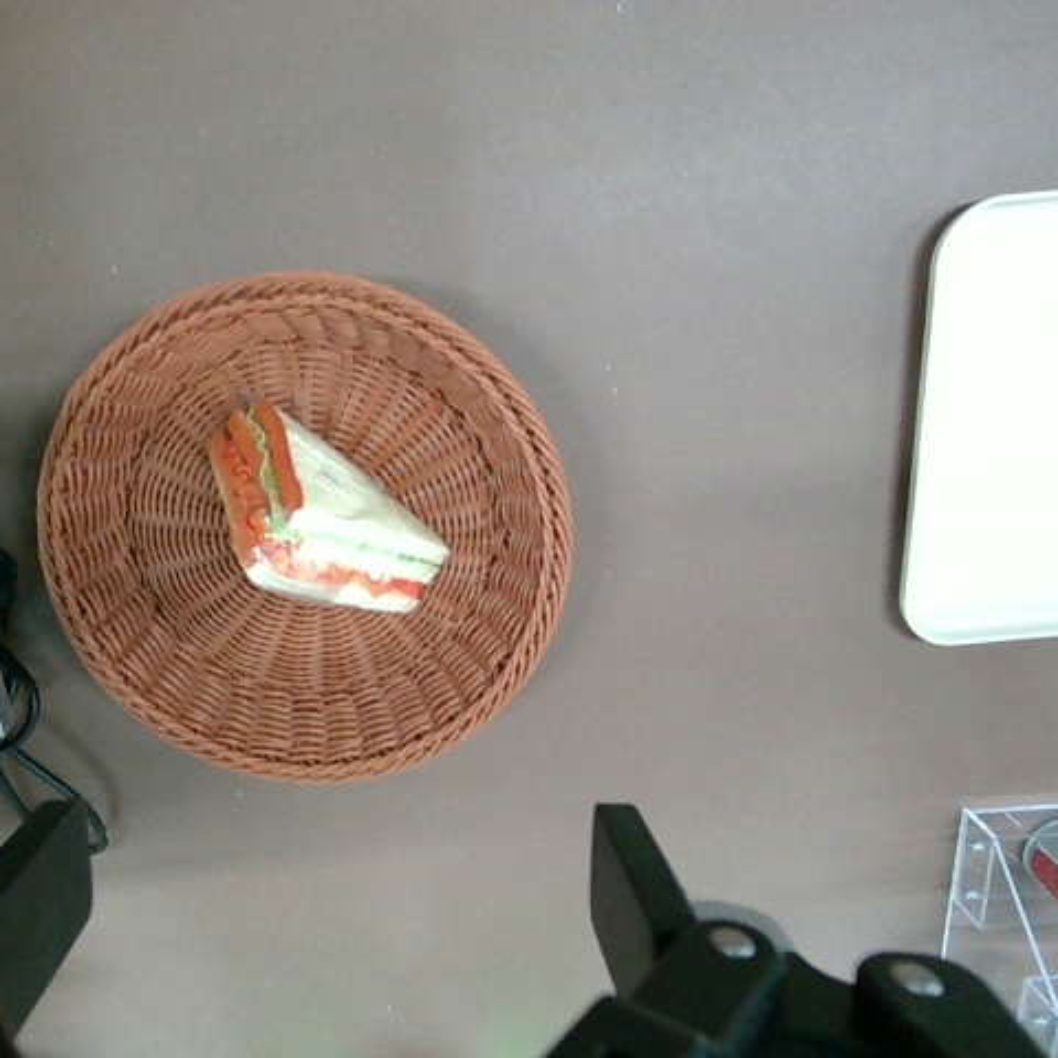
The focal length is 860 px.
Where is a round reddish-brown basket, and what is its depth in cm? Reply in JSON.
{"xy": [142, 640], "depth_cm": 51.6}
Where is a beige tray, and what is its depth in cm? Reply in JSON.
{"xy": [1012, 441], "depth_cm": 50.7}
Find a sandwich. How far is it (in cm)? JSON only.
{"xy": [318, 519], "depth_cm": 39.1}
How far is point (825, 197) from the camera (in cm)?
46.7
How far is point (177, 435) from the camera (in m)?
0.49
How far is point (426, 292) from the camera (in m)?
0.48
